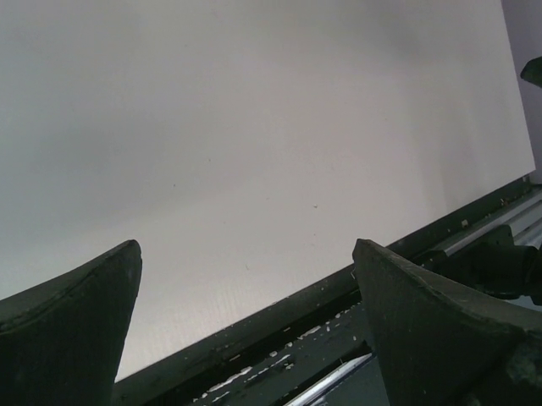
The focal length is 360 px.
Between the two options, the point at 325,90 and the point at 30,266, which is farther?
the point at 325,90

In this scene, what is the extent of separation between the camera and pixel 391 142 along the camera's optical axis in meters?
0.44

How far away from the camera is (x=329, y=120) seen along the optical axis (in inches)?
15.01

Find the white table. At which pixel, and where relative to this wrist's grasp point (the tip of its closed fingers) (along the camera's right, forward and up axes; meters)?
(229, 127), offset (-0.026, 0.163, 0.084)

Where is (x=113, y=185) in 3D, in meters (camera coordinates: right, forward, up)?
(-0.113, 0.253, 0.012)

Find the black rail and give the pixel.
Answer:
(289, 325)

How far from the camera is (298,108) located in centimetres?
35.8

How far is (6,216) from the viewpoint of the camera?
8.47 inches

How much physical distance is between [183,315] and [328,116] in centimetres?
24.1

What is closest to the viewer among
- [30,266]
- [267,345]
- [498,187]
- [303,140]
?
[30,266]

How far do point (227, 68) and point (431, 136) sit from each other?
0.990ft

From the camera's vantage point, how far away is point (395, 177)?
0.44 meters

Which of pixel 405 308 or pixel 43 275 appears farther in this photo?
pixel 43 275

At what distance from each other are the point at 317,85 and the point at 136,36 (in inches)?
7.15

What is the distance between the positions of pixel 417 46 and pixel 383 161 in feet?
0.58

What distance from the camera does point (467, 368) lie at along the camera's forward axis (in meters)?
0.07

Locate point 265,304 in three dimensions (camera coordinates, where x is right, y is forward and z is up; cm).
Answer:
(-0.5, 31.9, -8.9)

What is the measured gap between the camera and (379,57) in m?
0.44

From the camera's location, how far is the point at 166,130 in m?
0.28
